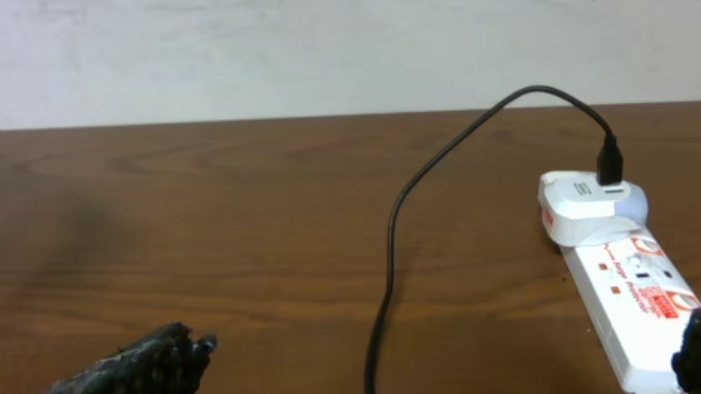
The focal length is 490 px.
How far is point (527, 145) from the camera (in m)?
0.534
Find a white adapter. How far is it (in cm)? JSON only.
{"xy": [640, 300], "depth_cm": 29.5}
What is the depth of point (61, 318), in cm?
33.7
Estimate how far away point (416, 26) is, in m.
0.567
